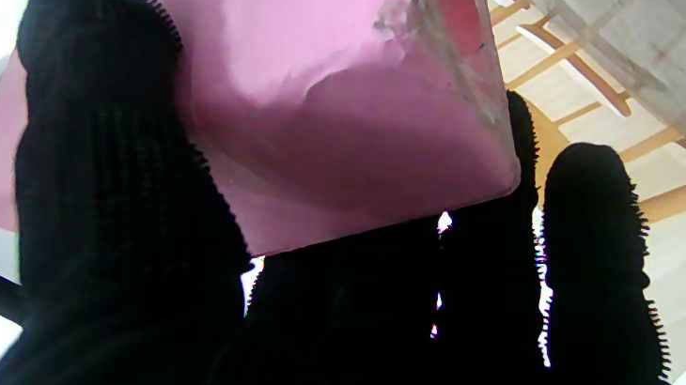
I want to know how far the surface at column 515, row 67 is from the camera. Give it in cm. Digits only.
49.4

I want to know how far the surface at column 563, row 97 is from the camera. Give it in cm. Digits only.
45.6

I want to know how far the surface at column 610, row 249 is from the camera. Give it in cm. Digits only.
10.3

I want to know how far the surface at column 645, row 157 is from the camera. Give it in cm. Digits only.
40.1

